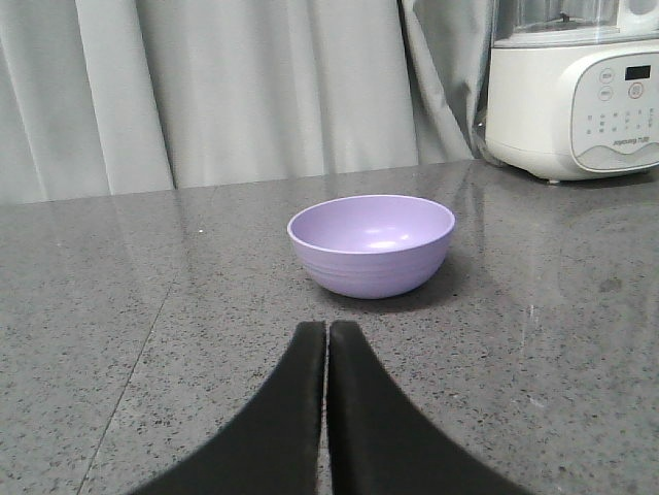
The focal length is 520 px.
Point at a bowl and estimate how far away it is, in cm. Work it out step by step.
Position in the image: (353, 265)
Edge pixels: (293, 246), (448, 246)
Size in the image = 448 - 293 = 155 px
Physical size ≈ 11.6 cm
Distance from the camera = focal length · physical size / size in the image = 520 · 11.6 / 155 = 38.9 cm
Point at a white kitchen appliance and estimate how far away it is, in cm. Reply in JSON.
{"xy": [573, 90], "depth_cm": 58.4}
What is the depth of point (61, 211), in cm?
73.0
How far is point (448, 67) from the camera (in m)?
0.809
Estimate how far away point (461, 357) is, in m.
0.337
